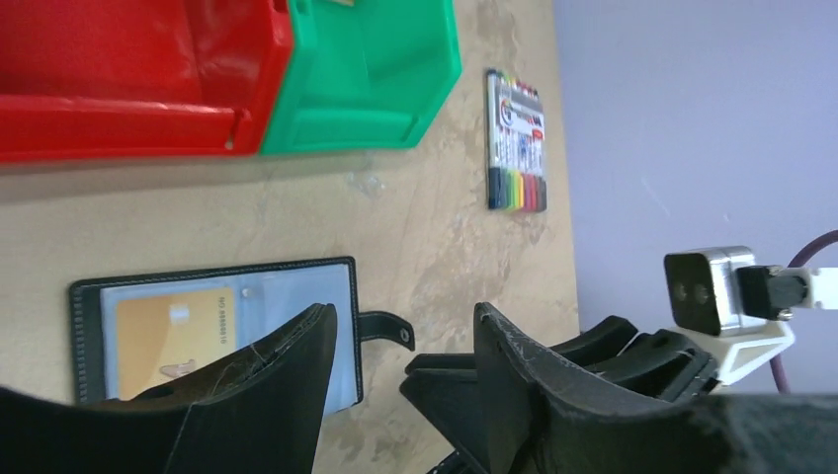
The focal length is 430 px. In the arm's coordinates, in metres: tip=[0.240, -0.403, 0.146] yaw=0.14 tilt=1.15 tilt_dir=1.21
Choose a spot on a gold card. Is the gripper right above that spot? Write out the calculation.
Gold card: pixel (176, 328)
Spot straight below the gripper: (239, 300)
Error right in the image ≈ -0.030 m
Error up in the image ≈ -0.014 m
Image right, in the arm's axes = (cos(yaw), sin(yaw)) = (cos(0.14), sin(0.14)) = (0.990, 0.140)
Image up, in the arm's axes = (-sin(yaw), cos(yaw)) = (-0.140, 0.990)
Move = error right × image right + error up × image up = -0.030 × (0.990, 0.140) + (-0.014) × (-0.140, 0.990) = (-0.028, -0.018) m
New position = tip + move = (0.240, -0.403) + (-0.028, -0.018) = (0.212, -0.421) m
Length of the move = √((-0.028)² + (-0.018)²) = 0.033 m
Lined up (within 0.02 m)? 0.033 ≥ 0.02, so no
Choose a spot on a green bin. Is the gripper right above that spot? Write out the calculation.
Green bin: pixel (374, 69)
Spot straight below the gripper: (239, 300)
Error right in the image ≈ 0.085 m
Error up in the image ≈ 0.163 m
Image right, in the arm's axes = (cos(yaw), sin(yaw)) = (cos(0.14), sin(0.14)) = (0.990, 0.140)
Image up, in the arm's axes = (-sin(yaw), cos(yaw)) = (-0.140, 0.990)
Move = error right × image right + error up × image up = 0.085 × (0.990, 0.140) + 0.163 × (-0.140, 0.990) = (0.061, 0.173) m
New position = tip + move = (0.240, -0.403) + (0.061, 0.173) = (0.301, -0.230) m
Length of the move = √(0.061² + 0.173²) = 0.183 m
Lined up (within 0.02 m)? 0.183 ≥ 0.02, so no
